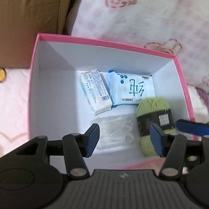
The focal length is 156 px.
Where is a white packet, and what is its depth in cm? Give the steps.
Location: (95, 91)
Edges: (89, 71), (103, 112)
Apparent span = sqrt((103 - 89)**2 + (112 - 71)**2) = 43 px
True span ~ 8.7 cm
Depth = focal length * true span / apparent span = 156 * 8.7 / 43 = 31.6 cm
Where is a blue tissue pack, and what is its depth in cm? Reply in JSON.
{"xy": [132, 90], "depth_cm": 34.8}
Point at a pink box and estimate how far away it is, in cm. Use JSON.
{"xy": [105, 42], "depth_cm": 25.2}
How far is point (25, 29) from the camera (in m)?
0.188
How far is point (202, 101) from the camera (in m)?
0.460
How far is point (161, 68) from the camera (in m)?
0.372
